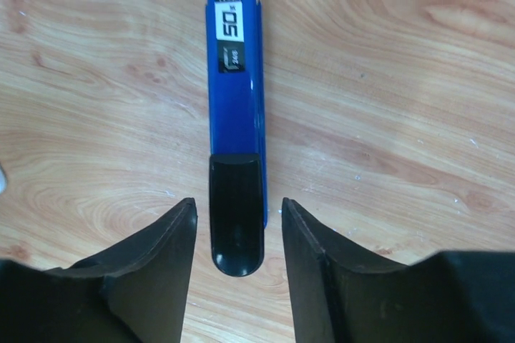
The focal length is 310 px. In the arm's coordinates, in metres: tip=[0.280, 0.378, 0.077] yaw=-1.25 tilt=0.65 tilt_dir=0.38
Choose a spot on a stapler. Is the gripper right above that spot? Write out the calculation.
Stapler: at (237, 107)
Where the gripper would land: (226, 206)
Error right in the image ≈ 0.006 m
Error up in the image ≈ 0.047 m
Image right, in the arm's axes = (cos(yaw), sin(yaw)) = (cos(-1.25), sin(-1.25)) = (0.315, -0.949)
Image up, in the arm's axes = (-sin(yaw), cos(yaw)) = (0.949, 0.315)
Move = error right * image right + error up * image up = 0.006 * (0.315, -0.949) + 0.047 * (0.949, 0.315) = (0.046, 0.009) m
Goal = tip + move = (0.280, 0.378) + (0.046, 0.009) = (0.326, 0.387) m
Length of the move = sqrt(0.046^2 + 0.009^2) = 0.047 m
Lined up (within 0.02 m)? 0.047 >= 0.02, so no
